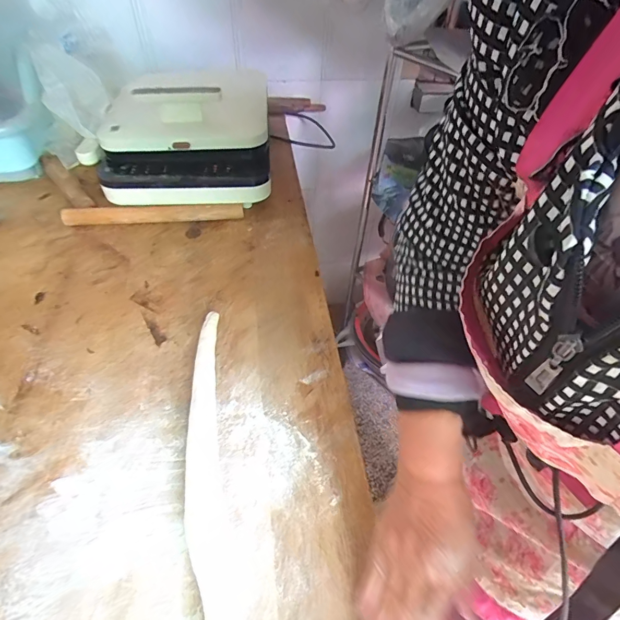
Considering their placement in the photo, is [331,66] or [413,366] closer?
[413,366]

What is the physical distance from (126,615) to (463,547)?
0.29 meters

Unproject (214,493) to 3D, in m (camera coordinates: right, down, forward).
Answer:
(-0.096, 0.186, 0.403)

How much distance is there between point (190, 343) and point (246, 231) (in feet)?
0.80

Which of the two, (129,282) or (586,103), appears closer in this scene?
(586,103)

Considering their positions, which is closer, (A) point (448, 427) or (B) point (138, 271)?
(A) point (448, 427)

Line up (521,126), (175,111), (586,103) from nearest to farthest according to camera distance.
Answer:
(586,103) < (521,126) < (175,111)

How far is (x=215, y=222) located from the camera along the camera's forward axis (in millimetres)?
700

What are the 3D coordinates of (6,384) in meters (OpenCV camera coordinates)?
(-0.367, 0.091, 0.482)

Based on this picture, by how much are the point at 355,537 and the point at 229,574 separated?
120 mm

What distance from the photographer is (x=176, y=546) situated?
14.70 inches

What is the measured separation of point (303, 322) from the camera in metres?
0.55

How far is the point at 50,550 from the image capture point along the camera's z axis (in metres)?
0.37

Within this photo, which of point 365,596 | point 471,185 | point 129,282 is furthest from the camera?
point 129,282

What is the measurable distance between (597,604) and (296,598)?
280 millimetres

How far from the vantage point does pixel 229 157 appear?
675 millimetres

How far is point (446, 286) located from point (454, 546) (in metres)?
0.22

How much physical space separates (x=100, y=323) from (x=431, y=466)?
0.46 metres

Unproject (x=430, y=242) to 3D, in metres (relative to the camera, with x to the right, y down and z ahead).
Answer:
(0.101, -0.056, 0.333)

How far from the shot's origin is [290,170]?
812 millimetres

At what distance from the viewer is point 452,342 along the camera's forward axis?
0.35 m

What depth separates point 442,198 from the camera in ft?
1.01

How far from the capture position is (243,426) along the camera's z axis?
0.46 meters
